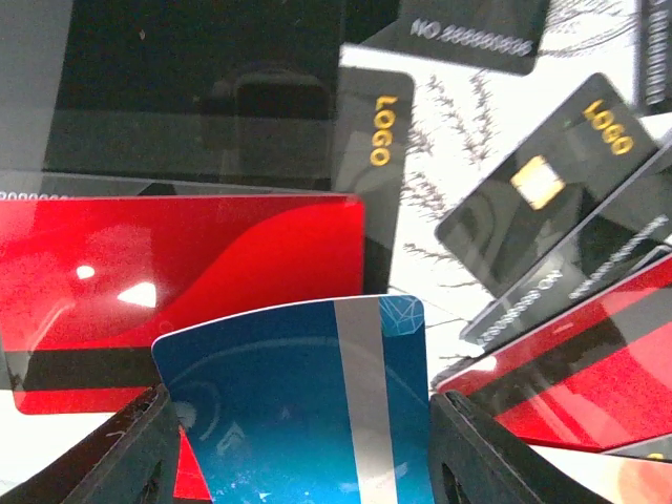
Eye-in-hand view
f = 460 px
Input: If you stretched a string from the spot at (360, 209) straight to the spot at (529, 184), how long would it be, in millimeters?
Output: 42
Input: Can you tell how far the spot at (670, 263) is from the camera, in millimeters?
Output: 123
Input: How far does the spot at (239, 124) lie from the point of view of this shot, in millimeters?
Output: 99
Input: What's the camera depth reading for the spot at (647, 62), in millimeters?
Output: 111
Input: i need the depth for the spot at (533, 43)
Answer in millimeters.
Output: 105
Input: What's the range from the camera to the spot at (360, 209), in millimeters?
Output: 108
